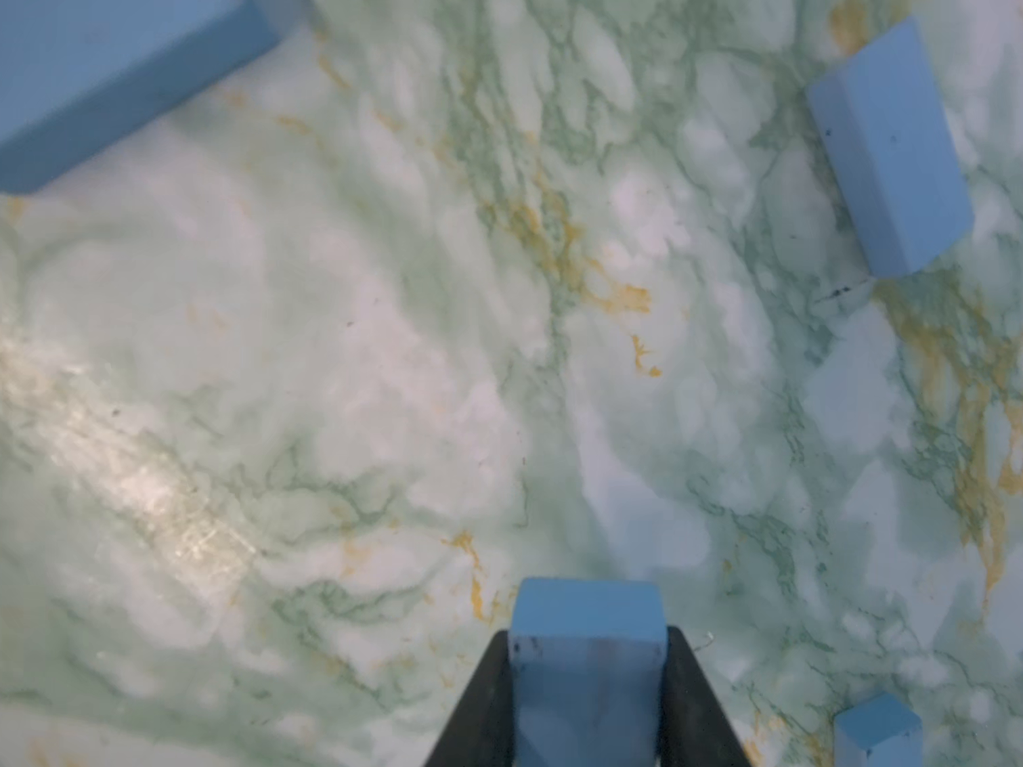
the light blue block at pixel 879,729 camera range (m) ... 0.17
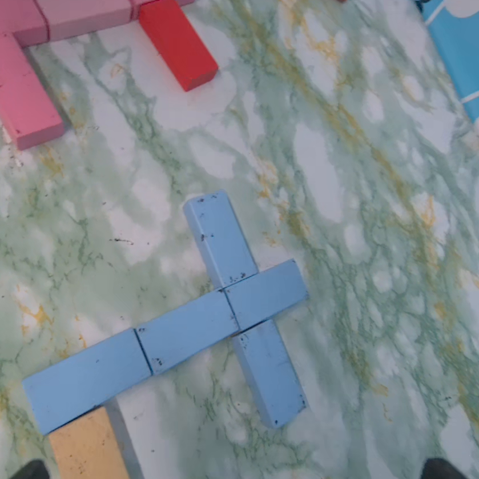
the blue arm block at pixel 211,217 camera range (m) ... 0.26
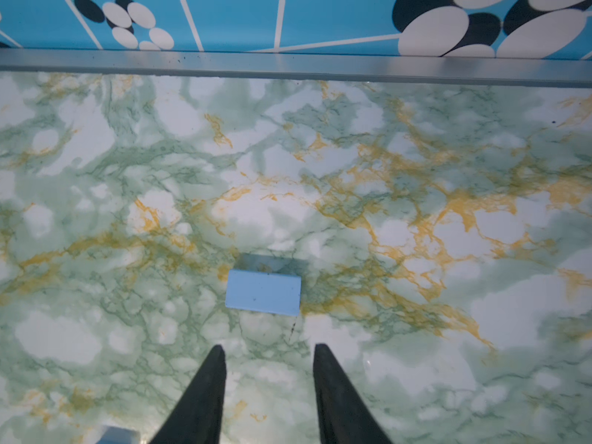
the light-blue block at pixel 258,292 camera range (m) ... 0.20
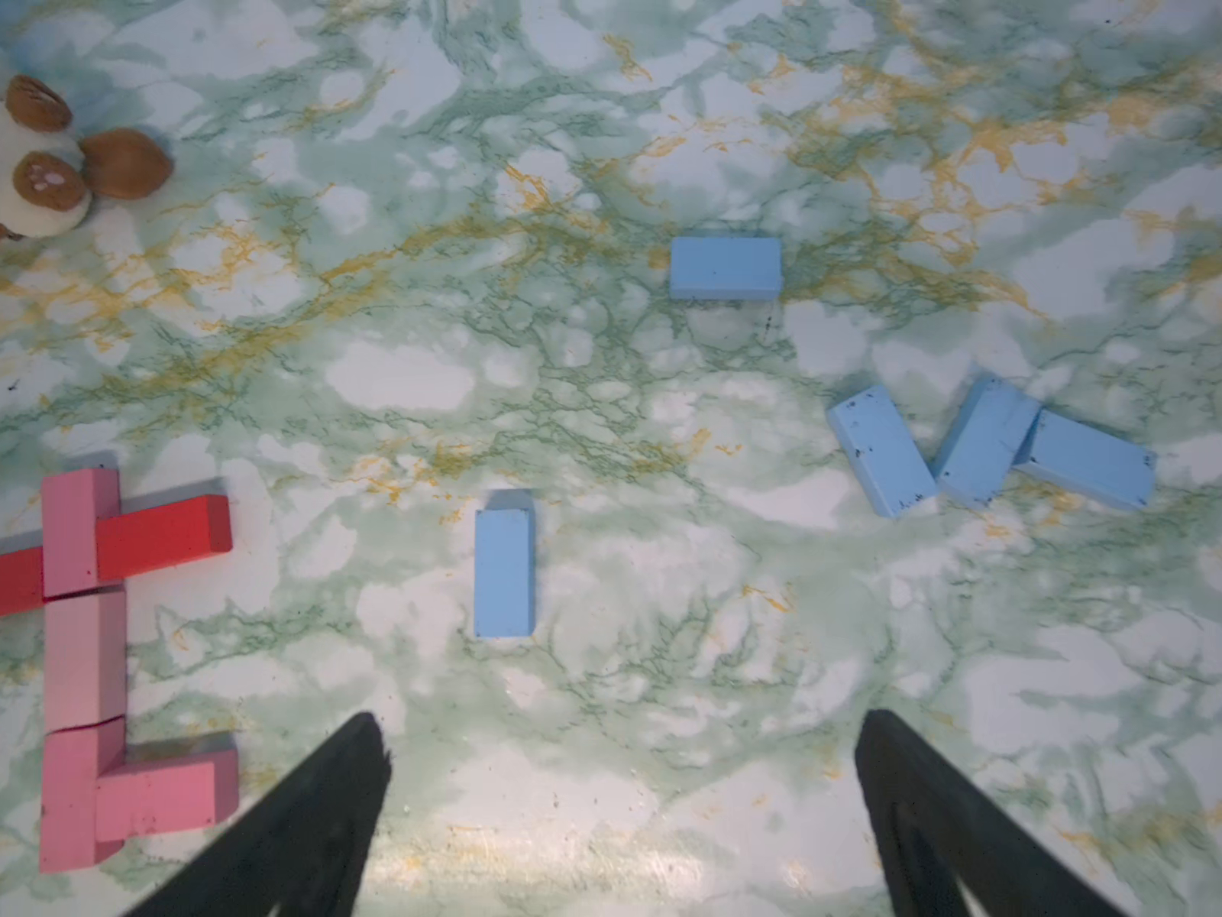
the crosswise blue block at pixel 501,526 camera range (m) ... 0.27
